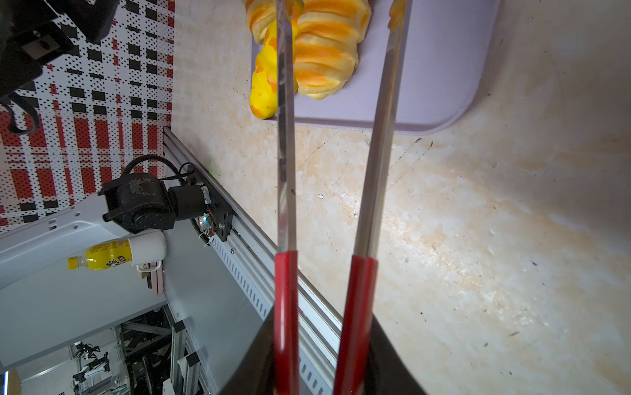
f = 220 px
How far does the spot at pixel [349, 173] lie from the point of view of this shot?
22.9cm
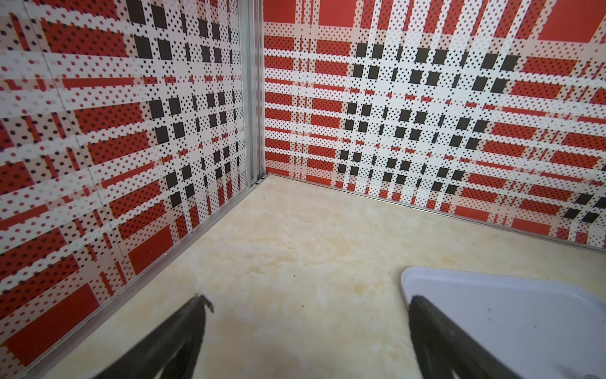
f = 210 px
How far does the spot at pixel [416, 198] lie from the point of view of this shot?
51.2cm
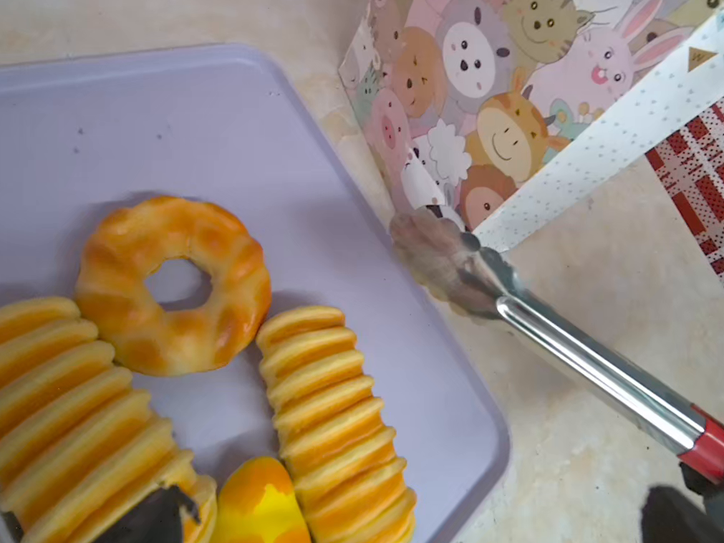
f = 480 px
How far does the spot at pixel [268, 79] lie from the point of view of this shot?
41.6cm
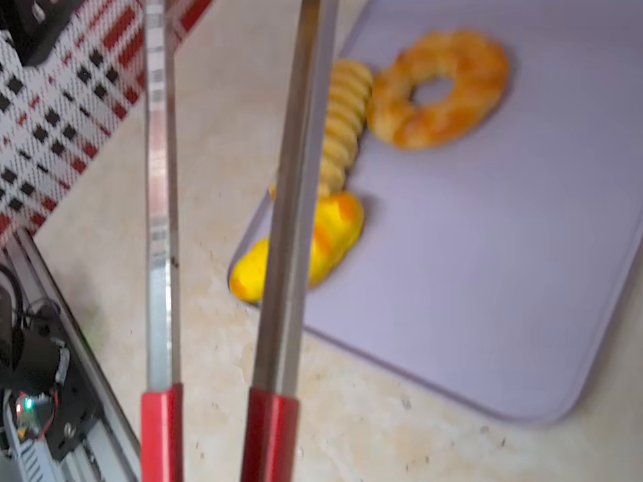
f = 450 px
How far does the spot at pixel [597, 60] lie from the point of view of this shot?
38.3cm
